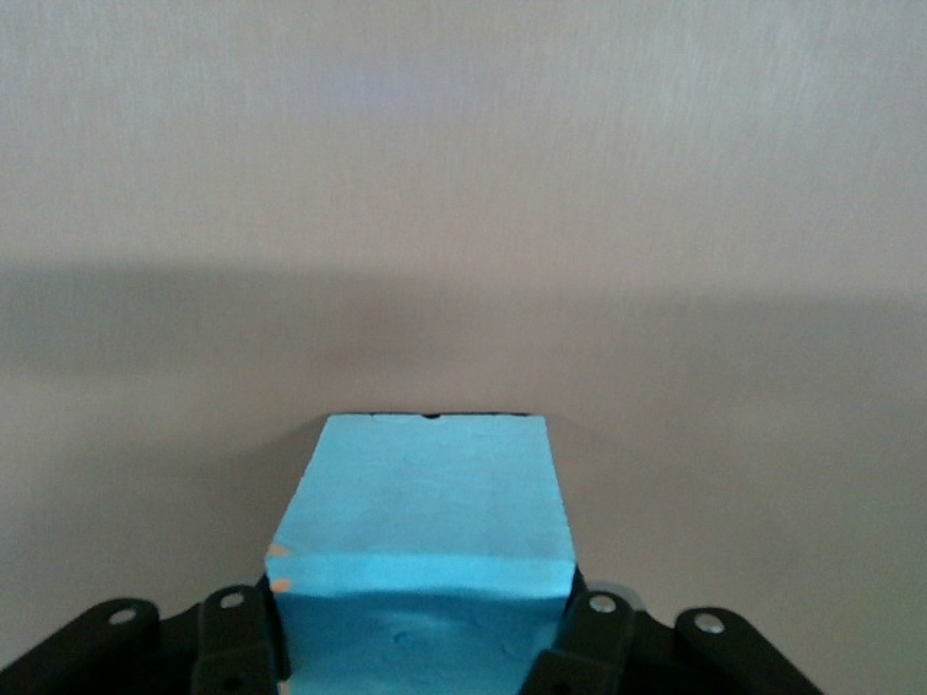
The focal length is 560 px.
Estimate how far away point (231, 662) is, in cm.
8.7
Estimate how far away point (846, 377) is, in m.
0.163
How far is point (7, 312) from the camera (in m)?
0.150
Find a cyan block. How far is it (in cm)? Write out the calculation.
Location: (423, 561)
Edge pixels: (268, 554), (574, 554)
Apparent size = 574 - 268 = 306 px
True size ~ 6.0 cm
Distance = focal length * true size / apparent size = 560 * 6.0 / 306 = 11.0 cm
